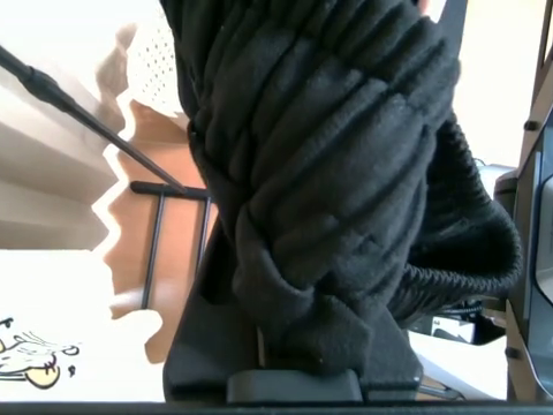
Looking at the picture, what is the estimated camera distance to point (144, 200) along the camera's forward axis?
4.241 feet

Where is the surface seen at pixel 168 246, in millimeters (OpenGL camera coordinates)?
(-371, -133, -1257)

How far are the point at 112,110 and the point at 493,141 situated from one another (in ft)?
4.107

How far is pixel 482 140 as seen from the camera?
1.239 meters

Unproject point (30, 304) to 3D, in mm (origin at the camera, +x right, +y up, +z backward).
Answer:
(-438, -174, -622)

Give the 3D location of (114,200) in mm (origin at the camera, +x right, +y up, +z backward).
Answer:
(-582, 27, -1293)

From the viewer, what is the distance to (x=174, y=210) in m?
1.276

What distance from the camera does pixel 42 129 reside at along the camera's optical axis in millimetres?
874

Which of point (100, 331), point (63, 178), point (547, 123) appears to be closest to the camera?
point (547, 123)

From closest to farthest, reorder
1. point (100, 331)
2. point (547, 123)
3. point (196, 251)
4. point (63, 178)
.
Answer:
1. point (547, 123)
2. point (100, 331)
3. point (63, 178)
4. point (196, 251)

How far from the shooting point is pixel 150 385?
0.577m

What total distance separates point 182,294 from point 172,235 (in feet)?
0.665

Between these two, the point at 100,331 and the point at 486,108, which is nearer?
the point at 100,331

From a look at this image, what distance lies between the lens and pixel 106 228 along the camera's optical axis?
1.243 metres

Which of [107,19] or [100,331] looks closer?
[100,331]

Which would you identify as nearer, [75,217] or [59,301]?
[59,301]

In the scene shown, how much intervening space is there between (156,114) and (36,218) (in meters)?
0.626

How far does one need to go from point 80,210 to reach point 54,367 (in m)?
0.747

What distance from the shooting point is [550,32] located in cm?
39.5

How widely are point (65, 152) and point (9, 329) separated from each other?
53.4 cm

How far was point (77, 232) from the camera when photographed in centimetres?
103.2

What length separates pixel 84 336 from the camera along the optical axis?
0.594 meters

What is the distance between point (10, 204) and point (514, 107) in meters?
1.461
